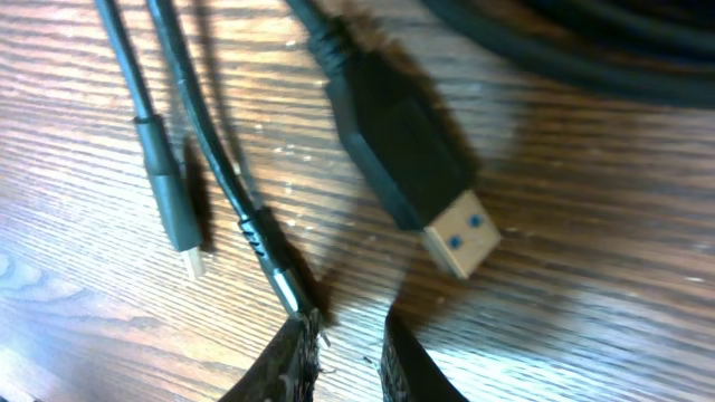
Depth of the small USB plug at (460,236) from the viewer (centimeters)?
About 7 centimeters
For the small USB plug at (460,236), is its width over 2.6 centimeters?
Nope
